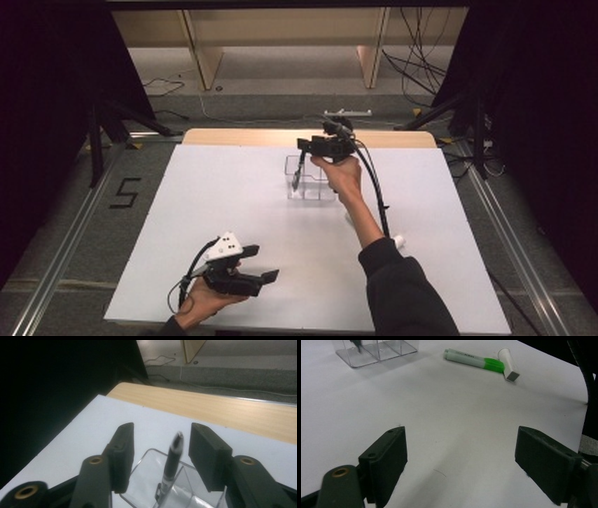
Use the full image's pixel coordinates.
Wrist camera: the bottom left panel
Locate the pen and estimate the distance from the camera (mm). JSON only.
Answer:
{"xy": [173, 461], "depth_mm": 130}

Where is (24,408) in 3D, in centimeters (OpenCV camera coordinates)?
(-69.1, -8.8, 84.5)

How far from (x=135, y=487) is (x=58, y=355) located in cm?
106.5

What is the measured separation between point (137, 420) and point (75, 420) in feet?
0.693

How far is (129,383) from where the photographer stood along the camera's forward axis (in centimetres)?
52.1

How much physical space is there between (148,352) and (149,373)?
20.85 inches

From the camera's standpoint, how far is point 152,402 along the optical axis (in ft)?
1.385

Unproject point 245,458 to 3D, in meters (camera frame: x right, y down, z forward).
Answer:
(0.044, 0.016, 0.068)

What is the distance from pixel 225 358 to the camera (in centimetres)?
155.7

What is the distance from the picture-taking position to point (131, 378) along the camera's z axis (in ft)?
4.503

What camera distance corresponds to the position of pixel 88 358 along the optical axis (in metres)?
1.090

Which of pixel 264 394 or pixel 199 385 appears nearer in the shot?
pixel 264 394

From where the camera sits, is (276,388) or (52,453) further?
(276,388)

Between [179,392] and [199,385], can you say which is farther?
[199,385]

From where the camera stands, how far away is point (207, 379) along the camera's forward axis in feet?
5.004

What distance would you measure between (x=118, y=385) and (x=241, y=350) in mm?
1600

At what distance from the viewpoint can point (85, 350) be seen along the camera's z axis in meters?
1.060

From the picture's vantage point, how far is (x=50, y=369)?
0.915m
